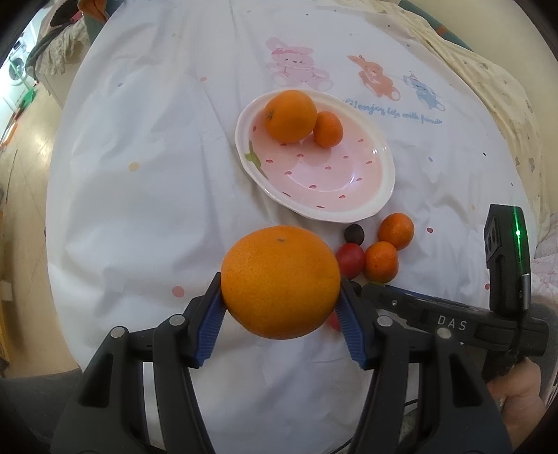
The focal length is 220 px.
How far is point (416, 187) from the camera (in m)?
0.266
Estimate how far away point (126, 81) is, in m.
0.200
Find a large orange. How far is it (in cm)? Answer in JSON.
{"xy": [279, 275], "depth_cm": 8.7}
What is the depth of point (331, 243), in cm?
21.9
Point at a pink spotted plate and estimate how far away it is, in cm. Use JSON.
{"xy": [345, 182], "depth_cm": 24.9}
